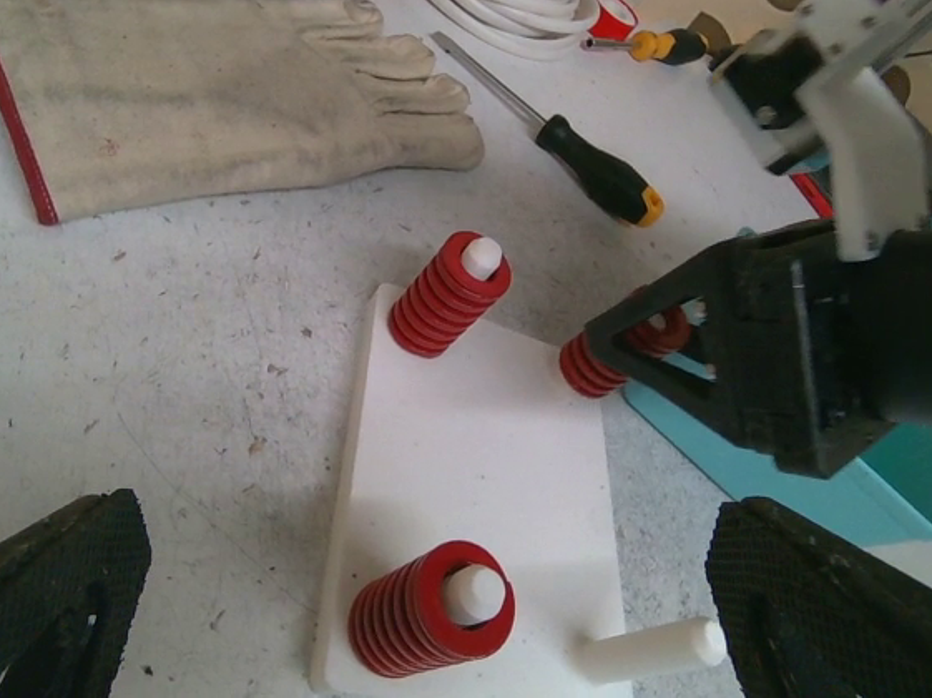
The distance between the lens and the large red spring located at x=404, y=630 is 17 cm.
